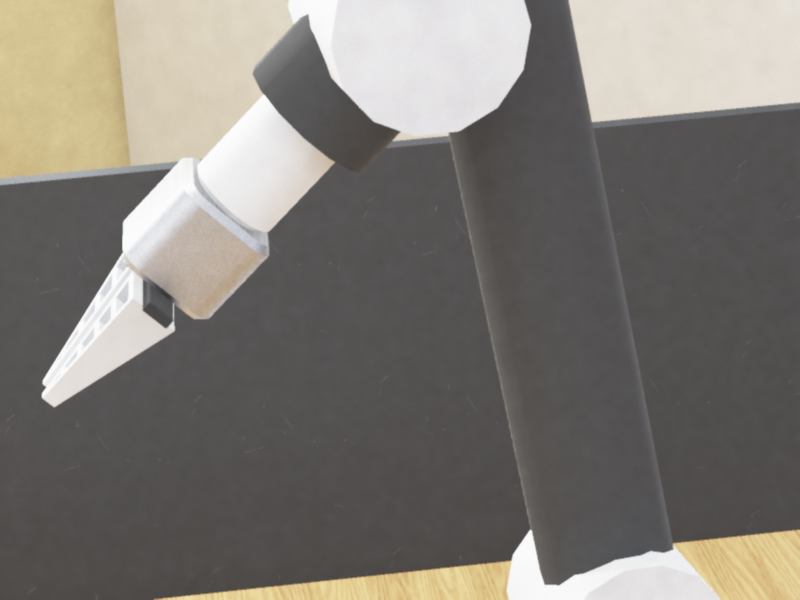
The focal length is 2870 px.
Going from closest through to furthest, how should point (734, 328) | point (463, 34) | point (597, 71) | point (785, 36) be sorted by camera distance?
point (463, 34), point (734, 328), point (785, 36), point (597, 71)

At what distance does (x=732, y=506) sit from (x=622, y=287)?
815 mm

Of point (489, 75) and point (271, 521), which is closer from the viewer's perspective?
point (489, 75)

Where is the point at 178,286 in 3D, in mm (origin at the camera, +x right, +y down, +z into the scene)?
(-108, -7, 1393)

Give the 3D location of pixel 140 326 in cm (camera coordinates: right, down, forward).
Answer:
(-12.6, 1.3, 139.3)

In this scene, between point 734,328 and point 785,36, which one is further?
point 785,36

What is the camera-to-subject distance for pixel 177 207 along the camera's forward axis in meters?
1.380

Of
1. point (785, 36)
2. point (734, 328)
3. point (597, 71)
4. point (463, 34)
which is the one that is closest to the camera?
point (463, 34)

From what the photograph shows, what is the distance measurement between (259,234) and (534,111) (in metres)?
0.150

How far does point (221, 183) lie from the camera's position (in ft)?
4.537

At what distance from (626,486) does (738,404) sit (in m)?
0.764

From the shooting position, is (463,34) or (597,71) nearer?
(463,34)

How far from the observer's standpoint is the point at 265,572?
223.6cm

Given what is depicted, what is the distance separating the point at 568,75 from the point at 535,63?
0.022 metres

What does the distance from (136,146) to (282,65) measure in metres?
4.773

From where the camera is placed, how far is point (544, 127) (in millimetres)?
1424

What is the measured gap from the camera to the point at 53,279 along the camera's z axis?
215.0 cm

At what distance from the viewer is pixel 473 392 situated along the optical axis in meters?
2.212

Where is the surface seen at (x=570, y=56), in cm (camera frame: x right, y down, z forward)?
(8.5, -12.1, 142.9)

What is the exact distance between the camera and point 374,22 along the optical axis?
131.9 cm

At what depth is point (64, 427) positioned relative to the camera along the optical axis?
218.4 centimetres

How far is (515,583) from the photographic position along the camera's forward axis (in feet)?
5.160

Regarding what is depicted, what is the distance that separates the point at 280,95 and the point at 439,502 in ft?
3.007
